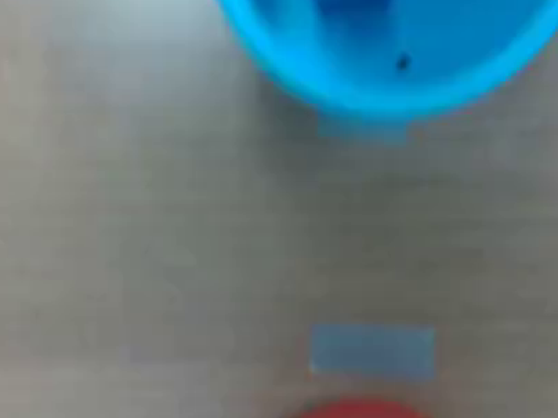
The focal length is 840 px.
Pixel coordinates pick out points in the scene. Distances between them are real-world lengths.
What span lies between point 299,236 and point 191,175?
4.3 centimetres

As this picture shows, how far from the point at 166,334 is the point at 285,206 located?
0.063m

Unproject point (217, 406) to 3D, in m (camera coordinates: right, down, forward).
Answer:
(-0.022, 0.071, 0.304)

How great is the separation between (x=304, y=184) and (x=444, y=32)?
0.226 feet

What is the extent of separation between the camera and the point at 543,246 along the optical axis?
29.5cm

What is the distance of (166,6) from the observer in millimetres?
288

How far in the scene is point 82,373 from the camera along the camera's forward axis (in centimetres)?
30.3

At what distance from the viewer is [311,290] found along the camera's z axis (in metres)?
0.298

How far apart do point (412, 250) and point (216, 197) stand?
2.80 inches

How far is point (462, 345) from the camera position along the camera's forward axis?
30.0 cm

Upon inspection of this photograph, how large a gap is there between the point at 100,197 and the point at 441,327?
12.9 cm

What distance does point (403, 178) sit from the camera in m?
0.293

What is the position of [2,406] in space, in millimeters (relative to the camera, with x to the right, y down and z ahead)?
(-100, 71, 305)

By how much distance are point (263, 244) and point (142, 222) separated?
43mm

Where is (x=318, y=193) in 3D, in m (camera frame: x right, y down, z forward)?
(0.014, -0.005, 0.294)

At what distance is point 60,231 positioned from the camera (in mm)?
297

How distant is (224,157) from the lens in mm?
293

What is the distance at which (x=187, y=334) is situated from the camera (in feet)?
0.987
